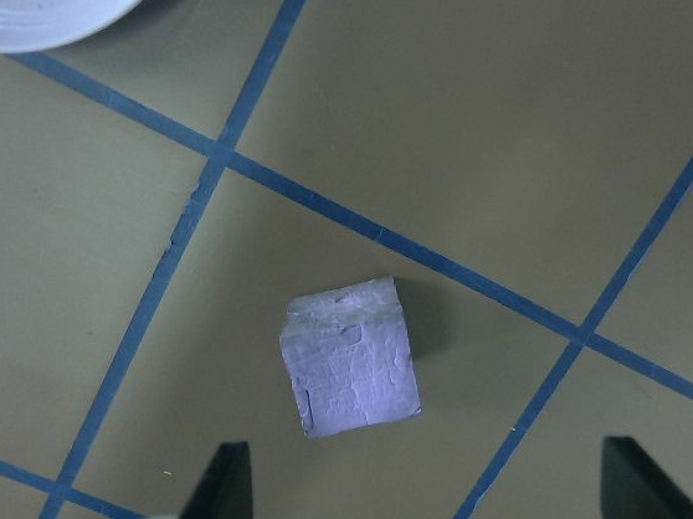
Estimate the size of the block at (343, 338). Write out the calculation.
True span ≈ 7.5 cm
Edge pixels: (333, 291), (362, 424)
Apparent span = √((362 - 333)² + (424 - 291)²) = 136 px
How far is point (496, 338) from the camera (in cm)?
35.2
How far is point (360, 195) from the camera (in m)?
0.324
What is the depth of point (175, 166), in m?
0.314
